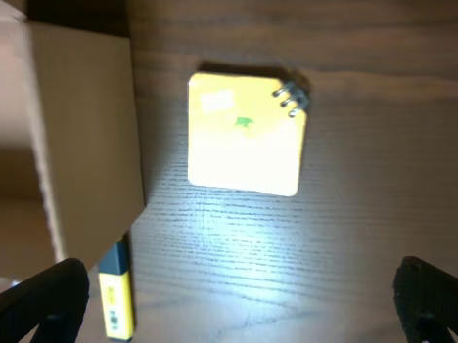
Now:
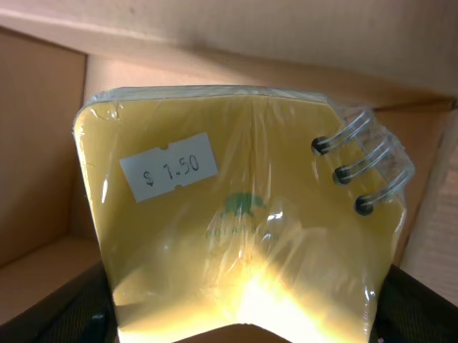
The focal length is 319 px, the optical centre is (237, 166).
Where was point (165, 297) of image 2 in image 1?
out of view
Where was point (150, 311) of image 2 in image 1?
out of view
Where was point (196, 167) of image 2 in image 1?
out of view
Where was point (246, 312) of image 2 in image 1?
out of view
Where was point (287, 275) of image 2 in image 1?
out of view
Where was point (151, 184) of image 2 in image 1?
out of view
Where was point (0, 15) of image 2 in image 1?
out of view
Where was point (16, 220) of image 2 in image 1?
out of view
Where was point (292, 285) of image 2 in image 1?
out of view
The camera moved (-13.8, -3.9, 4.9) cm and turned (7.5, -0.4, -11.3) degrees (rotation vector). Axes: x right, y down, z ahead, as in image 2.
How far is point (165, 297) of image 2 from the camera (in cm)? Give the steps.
In image 1: out of view, so can't triangulate
Depth by eye ≈ 7.8 cm
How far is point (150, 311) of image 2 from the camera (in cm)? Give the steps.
In image 1: out of view, so can't triangulate
Depth by eye ≈ 7.8 cm
